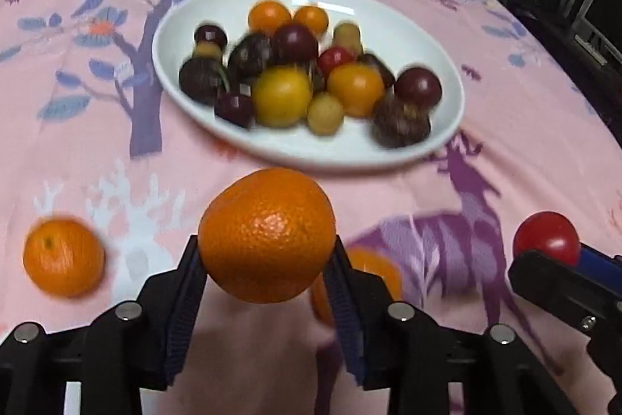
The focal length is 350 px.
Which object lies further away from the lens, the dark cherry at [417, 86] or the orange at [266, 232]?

It would be the dark cherry.

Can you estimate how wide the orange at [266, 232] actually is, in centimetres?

roughly 4.4 centimetres

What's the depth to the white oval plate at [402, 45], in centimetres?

It's roughly 31.5 centimetres from the lens.

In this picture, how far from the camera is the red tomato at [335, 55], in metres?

Roughly 0.257 metres.

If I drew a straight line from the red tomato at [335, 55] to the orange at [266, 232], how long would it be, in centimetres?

It comes to 19.8 centimetres.

